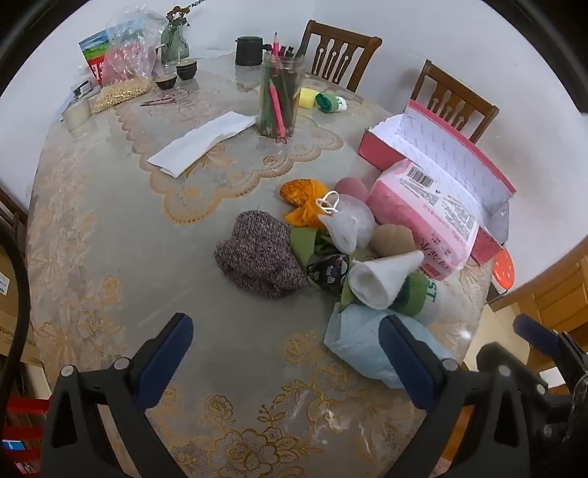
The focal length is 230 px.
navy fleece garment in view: No.
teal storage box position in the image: Not found.
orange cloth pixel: [305, 198]
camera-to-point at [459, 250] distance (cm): 18.7
